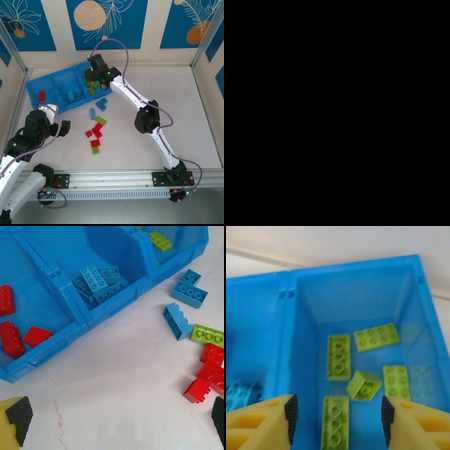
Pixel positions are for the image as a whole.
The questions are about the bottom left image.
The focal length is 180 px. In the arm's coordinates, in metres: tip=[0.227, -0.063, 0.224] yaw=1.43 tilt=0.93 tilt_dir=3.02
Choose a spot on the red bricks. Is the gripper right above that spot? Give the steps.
Red bricks: pixel (220, 377)
Spot straight below the gripper: (123, 423)
Error right in the picture ≈ 0.154 m
Error up in the picture ≈ 0.063 m
Picture right, in the arm's axes = (cos(yaw), sin(yaw)) = (cos(1.43), sin(1.43)) = (0.140, 0.990)
Picture up, in the arm's axes = (-sin(yaw), cos(yaw)) = (-0.990, 0.140)
Move = error right · picture right + error up · picture up = 0.154 · (0.140, 0.990) + 0.063 · (-0.990, 0.140) = (-0.041, 0.161) m
Goal = tip + move = (0.227, -0.063) + (-0.041, 0.161) = (0.186, 0.098) m
Distance to move = √((-0.041)² + 0.161²) = 0.166 m
Lined up (within 0.02 m)? 0.166 ≥ 0.02, so no
